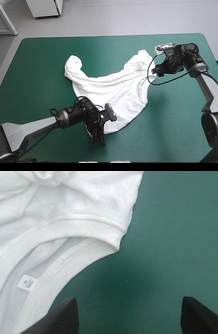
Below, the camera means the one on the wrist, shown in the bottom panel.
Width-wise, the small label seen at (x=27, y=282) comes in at 15 millimeters.
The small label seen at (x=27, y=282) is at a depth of 223 millimeters.
